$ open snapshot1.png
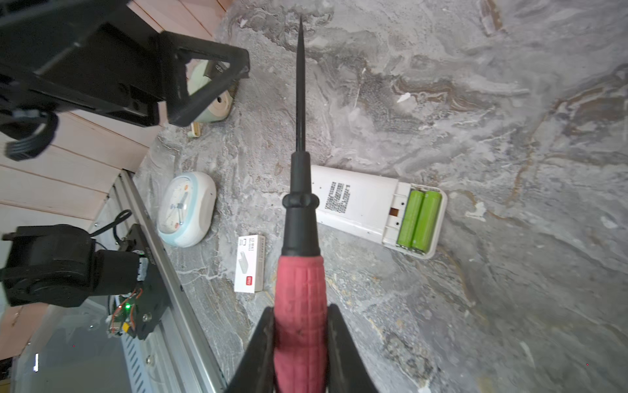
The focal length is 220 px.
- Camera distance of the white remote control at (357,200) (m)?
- 0.195 meters.
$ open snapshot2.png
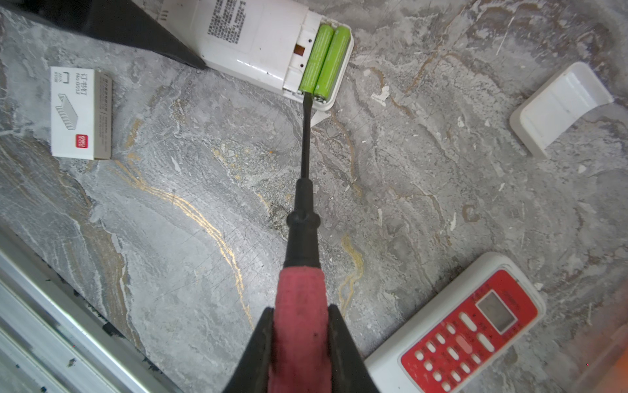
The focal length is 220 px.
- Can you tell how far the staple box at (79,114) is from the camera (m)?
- 0.150 meters.
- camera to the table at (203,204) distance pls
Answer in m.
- 0.167 meters.
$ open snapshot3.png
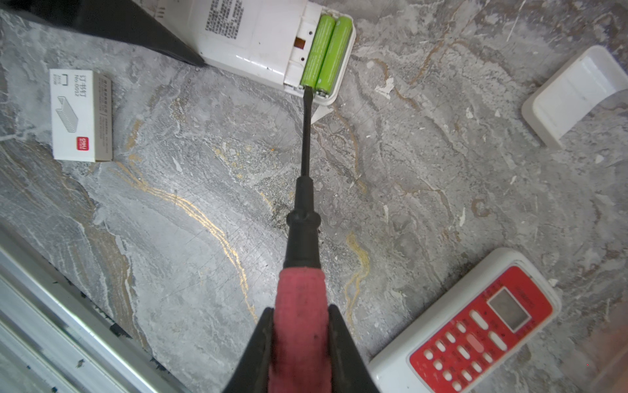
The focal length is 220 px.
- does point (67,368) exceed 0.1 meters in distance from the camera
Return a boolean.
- True
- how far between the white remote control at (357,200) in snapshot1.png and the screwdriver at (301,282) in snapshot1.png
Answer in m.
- 0.126 meters.
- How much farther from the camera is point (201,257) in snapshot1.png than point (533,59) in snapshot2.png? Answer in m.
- 0.153 meters.
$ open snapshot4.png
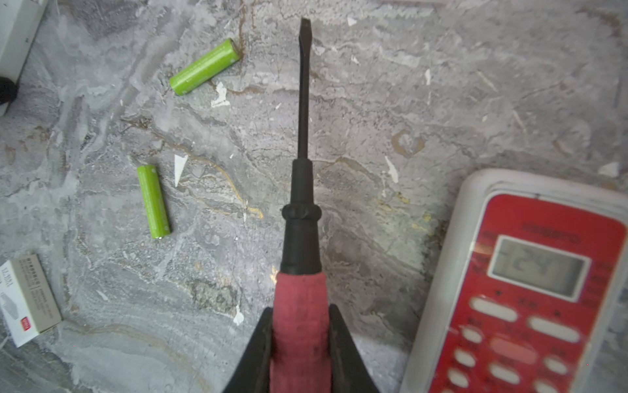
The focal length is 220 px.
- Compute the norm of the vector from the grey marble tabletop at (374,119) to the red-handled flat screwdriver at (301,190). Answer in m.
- 0.053 meters.
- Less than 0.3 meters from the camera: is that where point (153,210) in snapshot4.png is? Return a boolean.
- True
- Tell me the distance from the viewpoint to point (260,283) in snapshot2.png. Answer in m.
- 0.170 meters.
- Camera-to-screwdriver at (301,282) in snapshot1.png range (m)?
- 0.082 meters.
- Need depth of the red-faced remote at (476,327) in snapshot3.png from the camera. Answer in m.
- 0.148 meters.
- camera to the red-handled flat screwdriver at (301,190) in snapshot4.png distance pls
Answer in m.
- 0.086 meters.
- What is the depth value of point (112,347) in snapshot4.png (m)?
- 0.161 meters.
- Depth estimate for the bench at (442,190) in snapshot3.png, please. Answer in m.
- 0.158 meters.
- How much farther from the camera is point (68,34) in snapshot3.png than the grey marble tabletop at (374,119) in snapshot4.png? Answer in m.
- 0.053 meters.
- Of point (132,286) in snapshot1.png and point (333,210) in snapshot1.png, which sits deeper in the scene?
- Point (132,286) in snapshot1.png.
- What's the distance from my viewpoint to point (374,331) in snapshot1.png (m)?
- 0.175 meters.
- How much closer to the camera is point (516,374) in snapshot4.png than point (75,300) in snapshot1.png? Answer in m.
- 0.193 meters.
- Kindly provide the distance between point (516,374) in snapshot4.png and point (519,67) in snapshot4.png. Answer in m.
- 0.113 meters.
